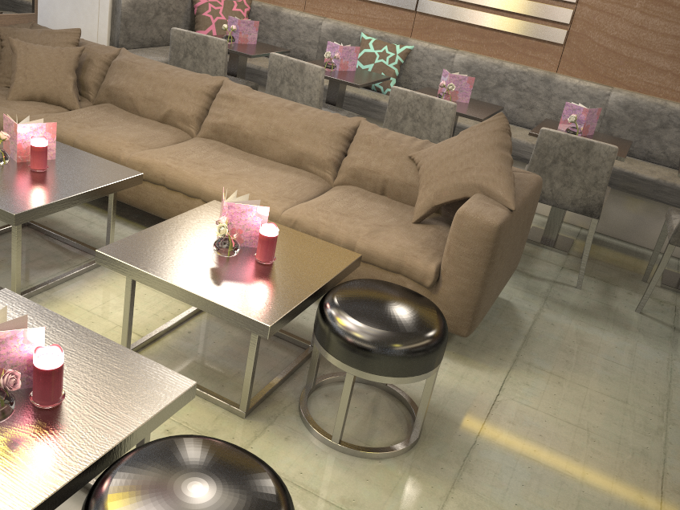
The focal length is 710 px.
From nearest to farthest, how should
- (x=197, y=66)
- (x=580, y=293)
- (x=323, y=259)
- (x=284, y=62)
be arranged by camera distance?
(x=323, y=259) → (x=580, y=293) → (x=284, y=62) → (x=197, y=66)

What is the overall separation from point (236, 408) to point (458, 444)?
29.0 inches

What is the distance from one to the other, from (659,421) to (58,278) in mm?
2379

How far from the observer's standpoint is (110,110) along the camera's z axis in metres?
3.66

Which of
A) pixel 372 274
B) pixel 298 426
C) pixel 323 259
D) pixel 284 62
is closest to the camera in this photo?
pixel 298 426

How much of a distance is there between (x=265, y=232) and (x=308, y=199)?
814 mm

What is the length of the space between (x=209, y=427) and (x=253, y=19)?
4.02 m

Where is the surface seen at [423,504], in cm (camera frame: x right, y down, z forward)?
(24, 72, 210)

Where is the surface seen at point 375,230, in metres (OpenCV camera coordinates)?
(0.14, -0.10, 2.86)

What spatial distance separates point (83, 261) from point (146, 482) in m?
1.82

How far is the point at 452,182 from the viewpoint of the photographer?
114 inches

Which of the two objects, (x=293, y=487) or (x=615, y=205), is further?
(x=615, y=205)

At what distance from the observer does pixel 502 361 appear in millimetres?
2917

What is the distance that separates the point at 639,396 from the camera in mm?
2871

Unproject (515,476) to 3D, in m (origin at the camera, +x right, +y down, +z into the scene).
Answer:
(0.55, 0.70, 2.29)

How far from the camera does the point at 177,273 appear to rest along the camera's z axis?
7.25ft

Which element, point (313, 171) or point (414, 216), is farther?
point (313, 171)

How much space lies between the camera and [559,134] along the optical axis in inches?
136

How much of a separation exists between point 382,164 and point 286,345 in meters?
0.97

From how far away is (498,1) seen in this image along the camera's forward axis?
4797 mm

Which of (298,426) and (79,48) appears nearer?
(298,426)

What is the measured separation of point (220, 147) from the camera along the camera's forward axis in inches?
136

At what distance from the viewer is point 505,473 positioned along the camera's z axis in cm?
230
